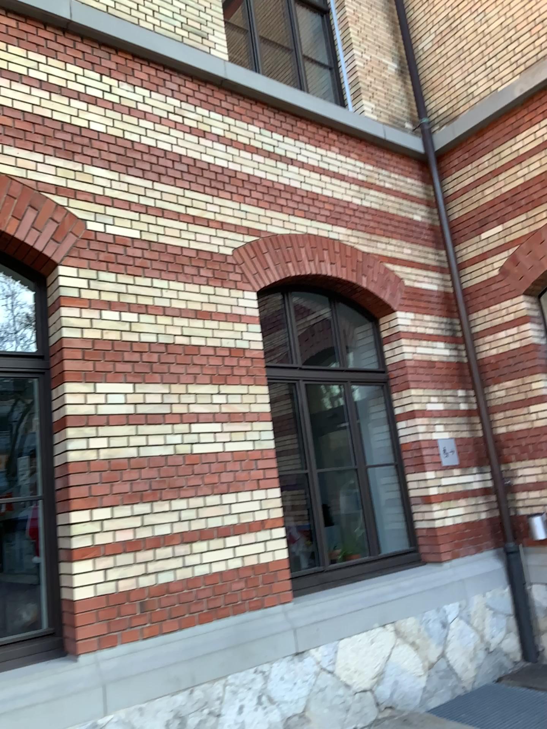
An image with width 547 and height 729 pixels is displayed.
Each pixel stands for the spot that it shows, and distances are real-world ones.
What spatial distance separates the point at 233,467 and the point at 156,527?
70 cm

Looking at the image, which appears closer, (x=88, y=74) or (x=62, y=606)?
(x=62, y=606)

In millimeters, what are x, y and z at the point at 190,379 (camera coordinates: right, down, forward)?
(-571, 155, 4246)

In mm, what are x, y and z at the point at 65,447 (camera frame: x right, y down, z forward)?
(-1246, 545, 3646)

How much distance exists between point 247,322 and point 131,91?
1.94 m

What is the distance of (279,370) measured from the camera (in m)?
4.80

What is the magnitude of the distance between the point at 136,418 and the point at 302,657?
1.97 meters

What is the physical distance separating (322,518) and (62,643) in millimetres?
2186

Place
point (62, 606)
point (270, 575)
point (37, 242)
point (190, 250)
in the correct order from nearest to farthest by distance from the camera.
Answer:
1. point (62, 606)
2. point (37, 242)
3. point (270, 575)
4. point (190, 250)

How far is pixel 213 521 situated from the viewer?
4066 mm

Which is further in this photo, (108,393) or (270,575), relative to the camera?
(270,575)

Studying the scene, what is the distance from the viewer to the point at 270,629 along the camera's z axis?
4020mm

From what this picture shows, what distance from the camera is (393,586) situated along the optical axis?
4672mm

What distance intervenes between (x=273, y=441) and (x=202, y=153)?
2347 mm

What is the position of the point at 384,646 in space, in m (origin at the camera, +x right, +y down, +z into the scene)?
(0.84, 2.17, 4.53)

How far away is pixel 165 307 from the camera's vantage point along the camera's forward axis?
4273 millimetres

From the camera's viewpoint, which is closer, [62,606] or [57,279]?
[62,606]

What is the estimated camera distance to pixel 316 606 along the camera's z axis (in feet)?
14.1

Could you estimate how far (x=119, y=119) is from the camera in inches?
175

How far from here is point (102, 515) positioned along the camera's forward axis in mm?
3666

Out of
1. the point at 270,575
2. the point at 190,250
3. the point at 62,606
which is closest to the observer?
the point at 62,606

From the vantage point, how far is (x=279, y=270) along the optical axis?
194 inches

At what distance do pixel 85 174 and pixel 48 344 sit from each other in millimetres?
1243
